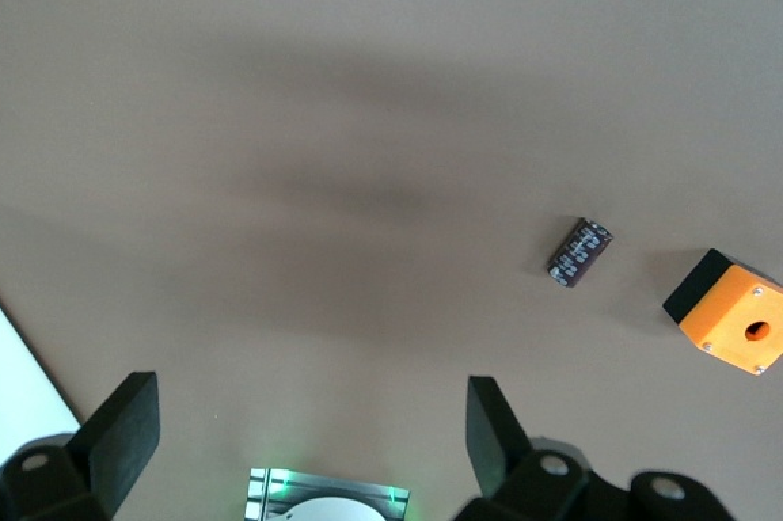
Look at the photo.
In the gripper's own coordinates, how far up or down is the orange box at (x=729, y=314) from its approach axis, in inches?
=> down by 2.9
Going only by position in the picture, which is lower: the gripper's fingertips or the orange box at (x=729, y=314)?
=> the gripper's fingertips
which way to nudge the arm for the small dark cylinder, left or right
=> right
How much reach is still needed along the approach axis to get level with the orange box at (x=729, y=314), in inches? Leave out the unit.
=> 11.0
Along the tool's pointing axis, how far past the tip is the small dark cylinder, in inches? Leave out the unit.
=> 12.2
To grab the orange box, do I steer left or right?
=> right
